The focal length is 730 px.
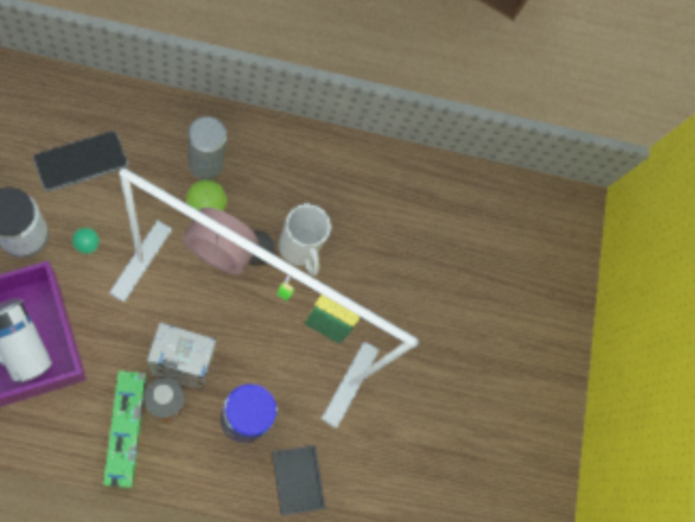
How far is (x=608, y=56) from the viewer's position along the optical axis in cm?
251.3

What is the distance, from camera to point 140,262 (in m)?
1.269

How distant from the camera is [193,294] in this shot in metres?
1.288

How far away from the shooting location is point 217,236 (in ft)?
3.175

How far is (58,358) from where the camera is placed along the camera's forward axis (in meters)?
1.198

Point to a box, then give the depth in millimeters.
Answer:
[180, 356], 1097 millimeters

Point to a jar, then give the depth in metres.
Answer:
(249, 413), 1.097 metres

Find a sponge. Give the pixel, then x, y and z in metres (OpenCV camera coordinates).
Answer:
[332, 319], at (-0.024, 0.084, 1.029)

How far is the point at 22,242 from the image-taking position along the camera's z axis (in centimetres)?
117.0

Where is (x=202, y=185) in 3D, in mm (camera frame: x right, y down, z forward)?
(-261, -132, 1289)

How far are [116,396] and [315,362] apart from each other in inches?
13.89

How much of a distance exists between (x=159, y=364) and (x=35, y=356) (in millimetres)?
204

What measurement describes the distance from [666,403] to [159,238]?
86.1 cm

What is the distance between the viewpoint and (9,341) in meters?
1.075

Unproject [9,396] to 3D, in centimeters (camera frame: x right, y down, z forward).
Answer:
(-54.4, 21.8, 110.5)

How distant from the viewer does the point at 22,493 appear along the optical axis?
5.681ft
